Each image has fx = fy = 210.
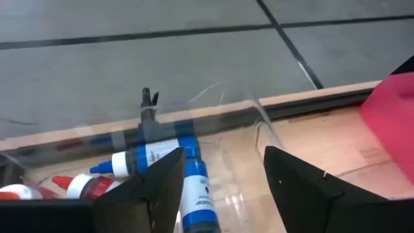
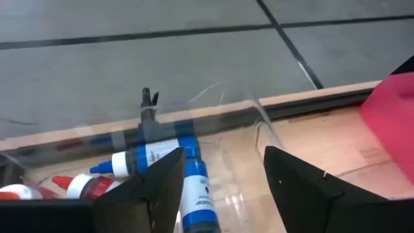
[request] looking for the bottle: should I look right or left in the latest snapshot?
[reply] left
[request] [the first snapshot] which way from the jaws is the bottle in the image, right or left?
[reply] left
